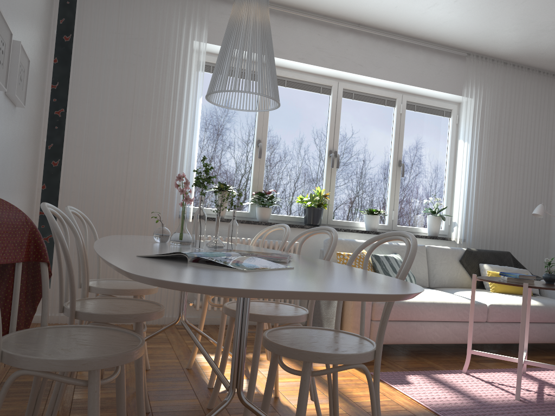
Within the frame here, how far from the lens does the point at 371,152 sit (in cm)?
504

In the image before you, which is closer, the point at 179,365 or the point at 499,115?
the point at 179,365

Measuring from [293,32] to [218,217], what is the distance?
2.93 metres

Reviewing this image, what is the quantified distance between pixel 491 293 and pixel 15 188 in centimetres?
380

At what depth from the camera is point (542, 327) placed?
400 centimetres

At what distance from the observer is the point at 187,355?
10.4ft

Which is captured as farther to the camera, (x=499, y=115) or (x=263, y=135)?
(x=499, y=115)

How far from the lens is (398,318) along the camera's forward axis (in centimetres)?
353

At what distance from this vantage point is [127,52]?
12.7 feet

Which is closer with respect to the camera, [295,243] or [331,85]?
[295,243]

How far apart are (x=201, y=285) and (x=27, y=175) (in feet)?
9.13

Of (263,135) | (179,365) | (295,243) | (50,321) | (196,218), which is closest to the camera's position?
(196,218)

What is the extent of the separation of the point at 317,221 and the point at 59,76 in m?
2.51

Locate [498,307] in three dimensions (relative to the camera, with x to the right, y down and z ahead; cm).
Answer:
(176, 73, 384)

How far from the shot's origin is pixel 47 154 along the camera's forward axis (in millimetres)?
3785

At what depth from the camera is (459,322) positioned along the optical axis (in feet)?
12.3

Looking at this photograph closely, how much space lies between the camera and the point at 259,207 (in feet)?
14.4

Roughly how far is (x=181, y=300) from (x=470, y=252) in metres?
3.23

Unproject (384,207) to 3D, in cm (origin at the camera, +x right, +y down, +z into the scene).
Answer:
(113, -10, 509)

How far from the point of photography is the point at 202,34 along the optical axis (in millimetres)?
4105

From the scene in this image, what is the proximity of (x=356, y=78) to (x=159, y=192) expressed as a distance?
228cm

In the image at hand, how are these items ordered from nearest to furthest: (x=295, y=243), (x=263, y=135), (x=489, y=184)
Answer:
(x=295, y=243), (x=263, y=135), (x=489, y=184)

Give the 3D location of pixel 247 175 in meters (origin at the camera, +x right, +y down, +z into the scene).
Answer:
(-0.28, -0.39, 4.58)
